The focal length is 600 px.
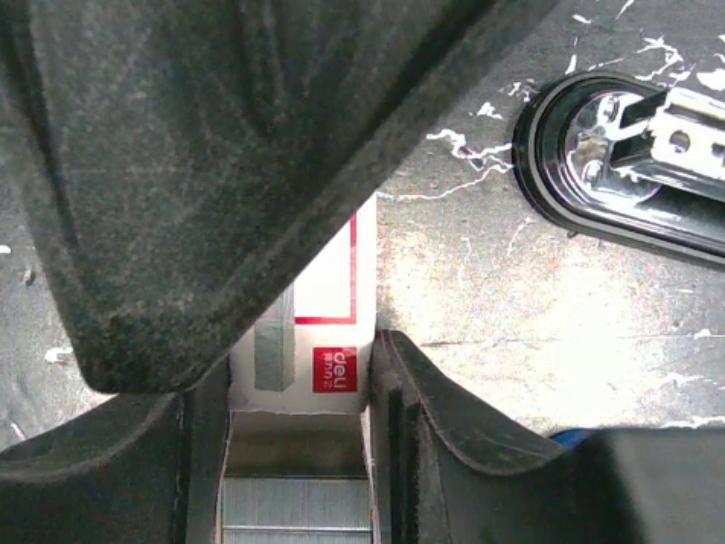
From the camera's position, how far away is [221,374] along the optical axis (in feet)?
0.392

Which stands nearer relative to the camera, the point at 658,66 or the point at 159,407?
the point at 159,407

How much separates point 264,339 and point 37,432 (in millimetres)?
67

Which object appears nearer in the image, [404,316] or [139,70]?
[139,70]

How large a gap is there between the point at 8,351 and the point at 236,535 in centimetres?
7.4

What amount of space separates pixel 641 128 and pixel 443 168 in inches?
1.87

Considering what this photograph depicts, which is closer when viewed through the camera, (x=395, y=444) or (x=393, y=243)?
(x=395, y=444)

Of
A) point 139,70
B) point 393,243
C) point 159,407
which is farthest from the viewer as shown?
point 393,243

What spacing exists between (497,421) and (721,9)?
0.145m

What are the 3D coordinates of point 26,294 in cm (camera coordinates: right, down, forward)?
(-8.6, 0.6, 14.8)

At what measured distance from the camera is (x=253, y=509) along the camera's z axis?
0.459 feet

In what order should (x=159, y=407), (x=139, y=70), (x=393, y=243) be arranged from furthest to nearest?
(x=393, y=243) → (x=159, y=407) → (x=139, y=70)

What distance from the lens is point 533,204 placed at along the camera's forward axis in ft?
0.526

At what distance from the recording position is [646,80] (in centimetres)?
16.4

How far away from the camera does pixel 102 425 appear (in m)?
0.083

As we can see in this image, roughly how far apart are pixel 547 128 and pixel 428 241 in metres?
0.041

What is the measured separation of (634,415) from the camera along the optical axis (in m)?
0.163

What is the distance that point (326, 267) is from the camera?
0.137m

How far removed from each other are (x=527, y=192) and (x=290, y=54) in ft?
0.400

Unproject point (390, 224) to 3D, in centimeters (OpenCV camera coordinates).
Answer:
(0.7, -1.2, 15.7)

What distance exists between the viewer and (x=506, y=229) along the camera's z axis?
160 mm

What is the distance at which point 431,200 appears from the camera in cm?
15.9

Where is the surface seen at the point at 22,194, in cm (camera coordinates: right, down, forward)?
(-3.1, -0.7, 5.3)
